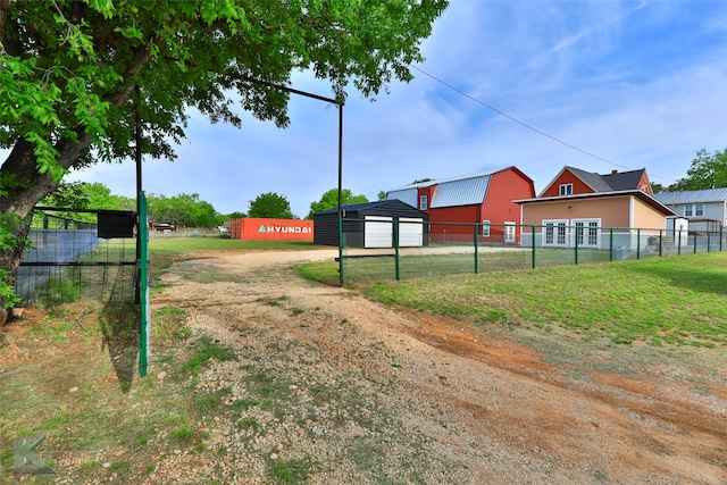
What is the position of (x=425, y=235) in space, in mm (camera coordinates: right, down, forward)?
(2384, -262, 12773)

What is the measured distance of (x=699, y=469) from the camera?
228 centimetres

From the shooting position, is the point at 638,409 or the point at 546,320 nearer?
the point at 638,409

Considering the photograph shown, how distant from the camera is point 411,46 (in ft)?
22.1

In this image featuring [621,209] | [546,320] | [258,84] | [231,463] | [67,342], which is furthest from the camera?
[621,209]

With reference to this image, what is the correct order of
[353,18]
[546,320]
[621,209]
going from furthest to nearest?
1. [621,209]
2. [546,320]
3. [353,18]

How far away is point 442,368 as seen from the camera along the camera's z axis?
3816mm

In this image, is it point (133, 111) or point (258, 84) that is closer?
point (133, 111)

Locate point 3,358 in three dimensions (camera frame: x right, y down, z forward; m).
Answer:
(-3.76, 1.21, 3.47)

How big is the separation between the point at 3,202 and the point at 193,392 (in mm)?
3079

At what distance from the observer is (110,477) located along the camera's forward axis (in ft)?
6.71

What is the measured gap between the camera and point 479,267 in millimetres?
11039

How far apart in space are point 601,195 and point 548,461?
25.2 metres

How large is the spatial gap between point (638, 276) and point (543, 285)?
14.0 ft

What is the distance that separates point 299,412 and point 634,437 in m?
2.70

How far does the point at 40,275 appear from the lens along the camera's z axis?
195 inches

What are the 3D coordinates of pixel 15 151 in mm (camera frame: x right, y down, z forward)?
(-4131, -1078, 3936)

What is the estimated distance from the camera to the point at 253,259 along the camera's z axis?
1582 cm

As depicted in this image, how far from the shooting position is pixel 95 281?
6.01 metres

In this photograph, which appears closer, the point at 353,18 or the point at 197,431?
the point at 197,431

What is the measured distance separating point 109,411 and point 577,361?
16.4 feet

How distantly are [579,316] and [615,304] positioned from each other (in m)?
1.53

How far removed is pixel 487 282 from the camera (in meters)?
8.99
